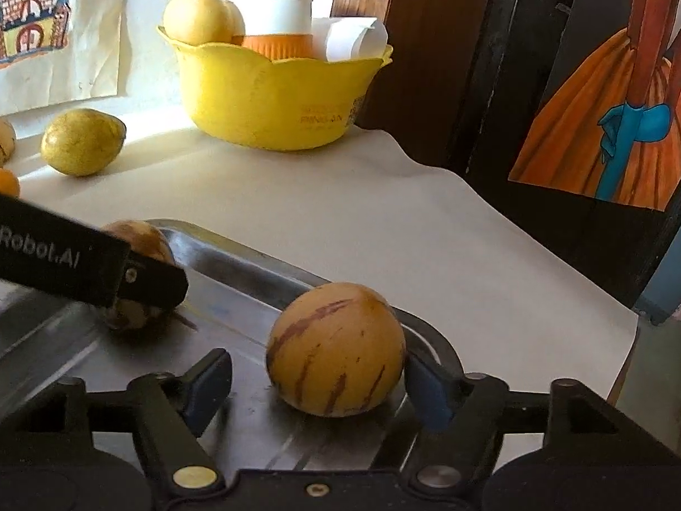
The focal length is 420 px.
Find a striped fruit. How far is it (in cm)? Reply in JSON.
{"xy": [336, 349], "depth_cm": 13.3}
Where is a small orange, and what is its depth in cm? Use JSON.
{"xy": [5, 178], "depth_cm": 22.4}
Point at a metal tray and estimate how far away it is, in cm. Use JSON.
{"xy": [35, 339], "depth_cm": 16.5}
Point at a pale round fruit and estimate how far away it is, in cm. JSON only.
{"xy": [196, 17], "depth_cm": 27.2}
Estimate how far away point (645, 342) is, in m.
1.211
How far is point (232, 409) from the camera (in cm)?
15.7
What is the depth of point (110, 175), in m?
0.294
